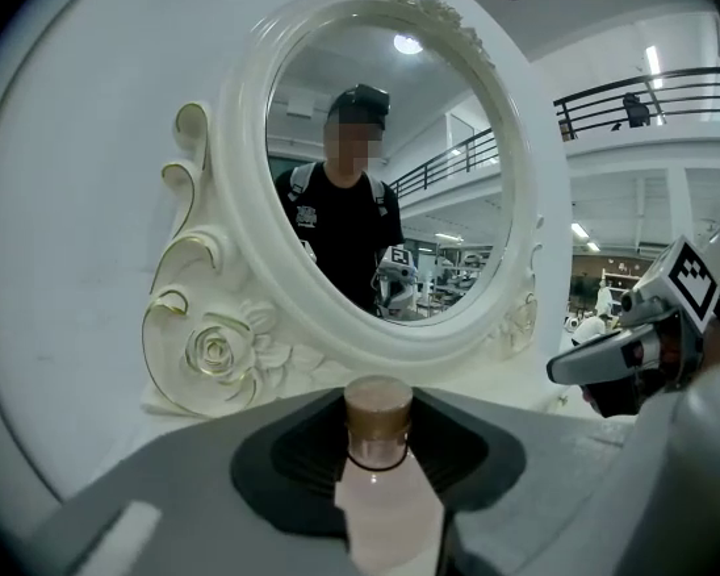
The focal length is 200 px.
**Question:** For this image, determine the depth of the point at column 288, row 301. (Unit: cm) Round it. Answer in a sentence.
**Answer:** I'd say 17 centimeters.

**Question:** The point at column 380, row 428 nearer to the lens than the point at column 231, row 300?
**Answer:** yes

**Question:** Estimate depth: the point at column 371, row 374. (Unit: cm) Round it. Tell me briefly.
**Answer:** Approximately 22 centimeters.

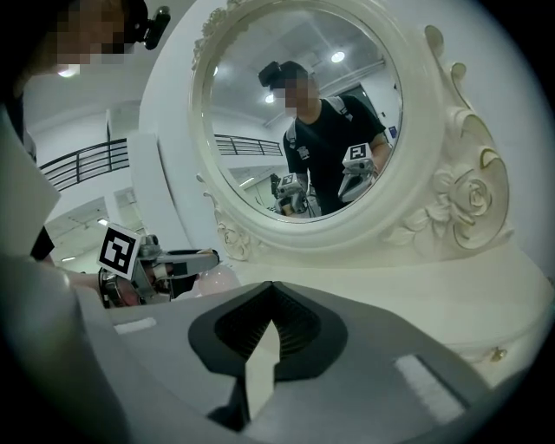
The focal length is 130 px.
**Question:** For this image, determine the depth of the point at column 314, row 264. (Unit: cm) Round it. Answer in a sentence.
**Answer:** I'd say 25 centimeters.

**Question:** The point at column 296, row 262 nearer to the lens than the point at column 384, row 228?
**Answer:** no

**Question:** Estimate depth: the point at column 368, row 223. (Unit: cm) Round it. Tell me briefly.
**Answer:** Approximately 16 centimeters.

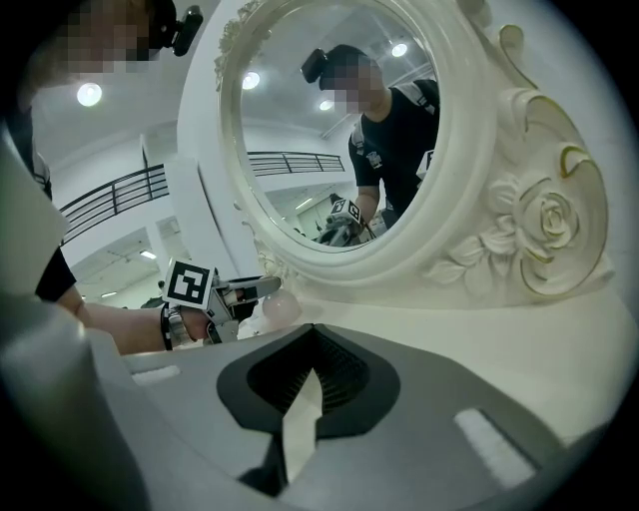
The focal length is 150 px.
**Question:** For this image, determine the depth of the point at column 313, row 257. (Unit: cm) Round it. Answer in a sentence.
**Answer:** I'd say 28 centimeters.

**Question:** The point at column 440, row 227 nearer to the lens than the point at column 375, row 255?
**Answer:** yes

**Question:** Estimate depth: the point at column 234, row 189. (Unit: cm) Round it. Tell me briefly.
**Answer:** Approximately 38 centimeters.

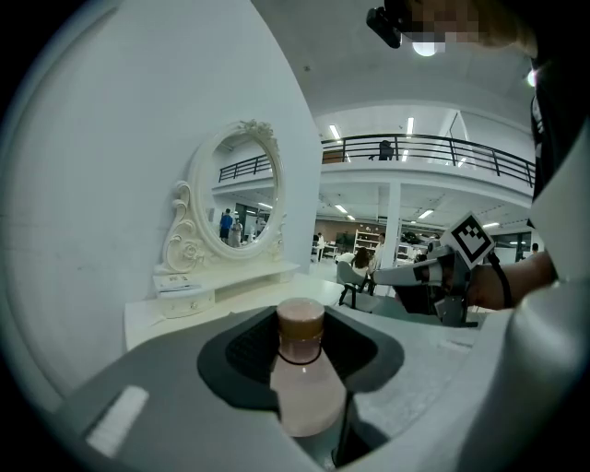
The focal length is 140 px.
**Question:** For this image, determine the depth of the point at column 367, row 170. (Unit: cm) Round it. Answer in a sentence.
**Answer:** I'd say 265 centimeters.

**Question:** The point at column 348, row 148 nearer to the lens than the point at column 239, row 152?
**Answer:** no

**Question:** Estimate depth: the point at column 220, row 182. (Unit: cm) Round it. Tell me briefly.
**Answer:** Approximately 53 centimeters.

